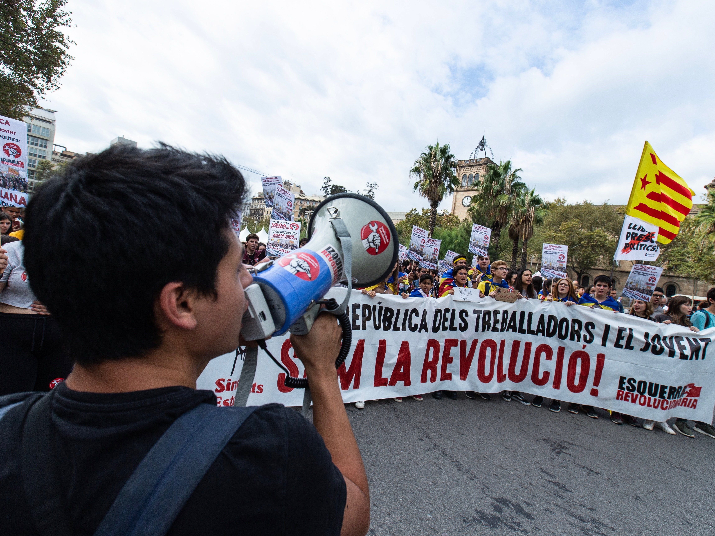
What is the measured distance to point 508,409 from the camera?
15.1 feet

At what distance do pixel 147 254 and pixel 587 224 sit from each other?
4125 centimetres

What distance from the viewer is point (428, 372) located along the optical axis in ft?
15.2

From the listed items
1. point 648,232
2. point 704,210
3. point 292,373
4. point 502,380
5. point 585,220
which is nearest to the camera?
point 292,373

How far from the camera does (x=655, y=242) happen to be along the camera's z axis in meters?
6.10

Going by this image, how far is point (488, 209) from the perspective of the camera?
22360 mm

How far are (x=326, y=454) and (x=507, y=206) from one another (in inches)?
893

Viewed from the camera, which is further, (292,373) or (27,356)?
(292,373)

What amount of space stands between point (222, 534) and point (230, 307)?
0.36 m

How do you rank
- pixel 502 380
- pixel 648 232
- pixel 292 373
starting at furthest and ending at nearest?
pixel 648 232, pixel 502 380, pixel 292 373

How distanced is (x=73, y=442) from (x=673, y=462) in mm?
4772

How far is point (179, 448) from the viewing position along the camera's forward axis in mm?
571

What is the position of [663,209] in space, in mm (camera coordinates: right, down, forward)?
(4728, -901, 6093)

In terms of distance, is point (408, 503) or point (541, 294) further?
point (541, 294)

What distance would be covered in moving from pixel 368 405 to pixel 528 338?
2.13 metres

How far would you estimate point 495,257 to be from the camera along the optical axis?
34.0m

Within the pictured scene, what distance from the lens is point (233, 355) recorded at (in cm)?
346

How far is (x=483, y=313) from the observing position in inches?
188

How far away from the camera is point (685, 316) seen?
4968mm

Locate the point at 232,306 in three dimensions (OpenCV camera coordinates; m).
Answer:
(-0.23, 0.07, 0.76)

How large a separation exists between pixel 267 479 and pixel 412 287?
7.80 metres

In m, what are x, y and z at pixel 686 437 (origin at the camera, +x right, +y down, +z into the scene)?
(3.64, 1.87, 4.36)
